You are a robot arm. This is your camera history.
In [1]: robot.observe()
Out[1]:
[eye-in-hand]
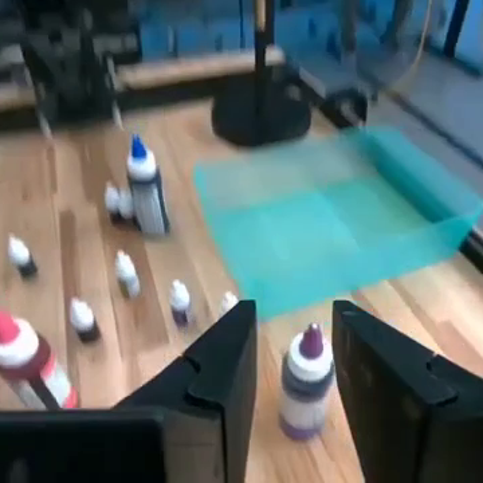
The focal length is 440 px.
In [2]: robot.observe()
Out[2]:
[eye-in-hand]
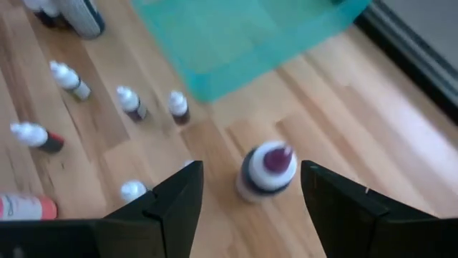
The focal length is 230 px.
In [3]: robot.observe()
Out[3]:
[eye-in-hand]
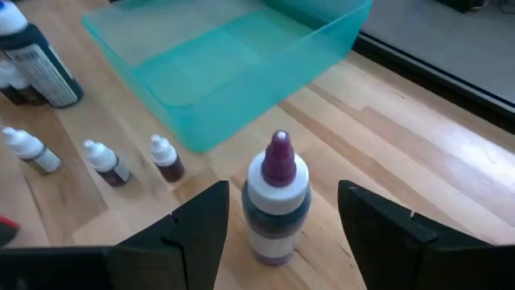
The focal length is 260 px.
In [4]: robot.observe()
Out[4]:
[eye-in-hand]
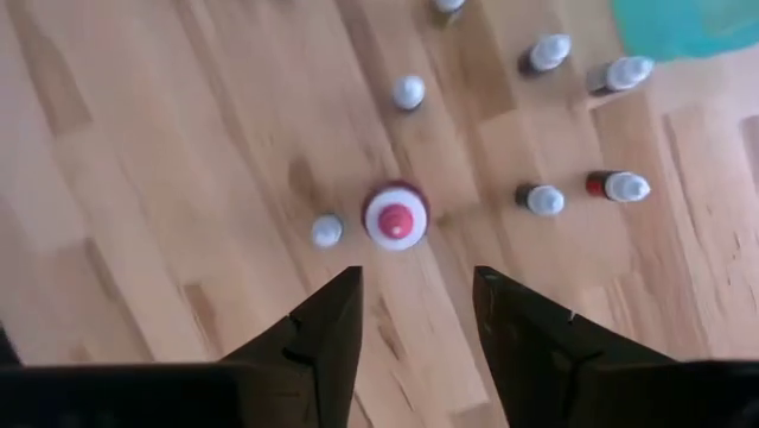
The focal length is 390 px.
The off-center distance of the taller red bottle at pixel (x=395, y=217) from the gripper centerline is 0.7 centimeters to the left.
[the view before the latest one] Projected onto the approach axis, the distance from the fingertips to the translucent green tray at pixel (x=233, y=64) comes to 23.7 centimeters.
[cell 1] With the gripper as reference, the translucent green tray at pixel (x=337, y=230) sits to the right.
